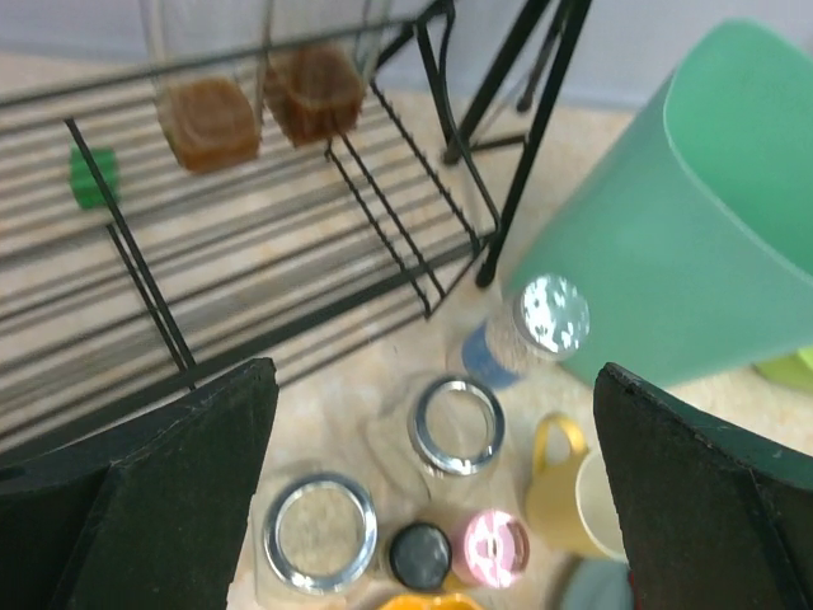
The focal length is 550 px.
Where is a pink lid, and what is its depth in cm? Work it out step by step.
Position in the image: (493, 539)
Edges: (455, 543), (527, 553)
Apparent size = sqrt((527 - 455)^2 + (553 - 543)^2) = 73 px
True size: about 4.8 cm
Distance from the camera = focal length * true size / apparent size = 550 * 4.8 / 73 = 36.2 cm
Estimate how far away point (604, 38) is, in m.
0.661
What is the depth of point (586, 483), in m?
0.415
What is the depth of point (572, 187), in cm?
65.4
